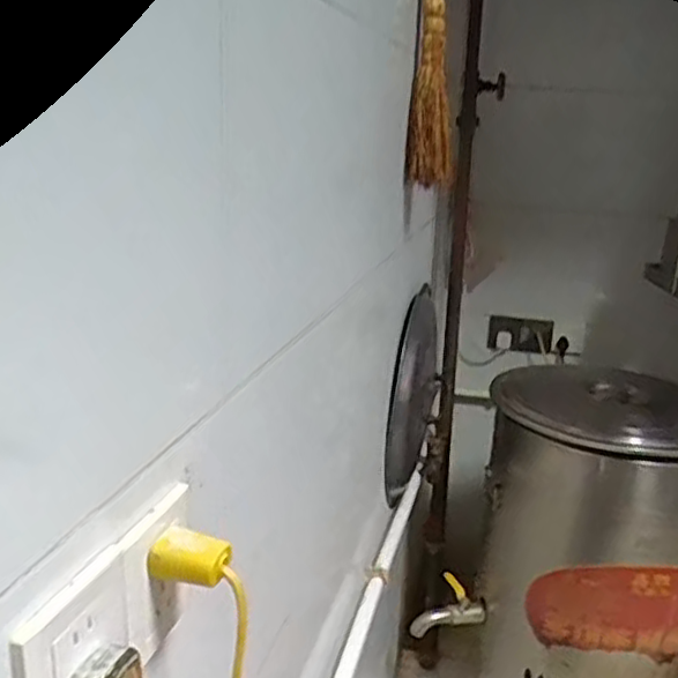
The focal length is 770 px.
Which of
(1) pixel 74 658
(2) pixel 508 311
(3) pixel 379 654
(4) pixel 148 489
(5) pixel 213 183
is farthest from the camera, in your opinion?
(2) pixel 508 311

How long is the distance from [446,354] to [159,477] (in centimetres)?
135.7

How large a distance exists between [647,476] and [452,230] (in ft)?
2.351

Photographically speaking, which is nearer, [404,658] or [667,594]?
[667,594]

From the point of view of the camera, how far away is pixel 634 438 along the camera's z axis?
1356 millimetres

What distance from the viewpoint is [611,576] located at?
140.6cm

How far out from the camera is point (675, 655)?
144.9cm

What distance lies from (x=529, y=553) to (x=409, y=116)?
2.834ft

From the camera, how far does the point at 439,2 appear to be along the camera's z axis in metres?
1.205

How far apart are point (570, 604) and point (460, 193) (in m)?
0.920

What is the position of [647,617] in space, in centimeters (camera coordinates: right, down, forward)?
(58.4, 52.7, 142.1)

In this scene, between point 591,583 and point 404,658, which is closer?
point 591,583

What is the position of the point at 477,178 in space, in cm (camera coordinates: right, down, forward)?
(36.4, -42.0, 202.2)

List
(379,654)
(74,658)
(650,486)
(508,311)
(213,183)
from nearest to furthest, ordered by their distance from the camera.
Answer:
(74,658), (213,183), (650,486), (379,654), (508,311)

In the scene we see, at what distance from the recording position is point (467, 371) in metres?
2.210

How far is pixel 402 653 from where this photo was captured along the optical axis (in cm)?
195.1

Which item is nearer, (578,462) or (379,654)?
(578,462)

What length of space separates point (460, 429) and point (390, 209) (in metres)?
1.082

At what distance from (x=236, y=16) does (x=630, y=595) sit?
119.3 centimetres

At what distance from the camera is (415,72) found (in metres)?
1.255

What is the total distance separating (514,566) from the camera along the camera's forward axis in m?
1.535

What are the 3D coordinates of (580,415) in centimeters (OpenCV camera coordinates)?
(51.1, 16.1, 160.8)

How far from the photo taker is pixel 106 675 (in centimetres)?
37.3
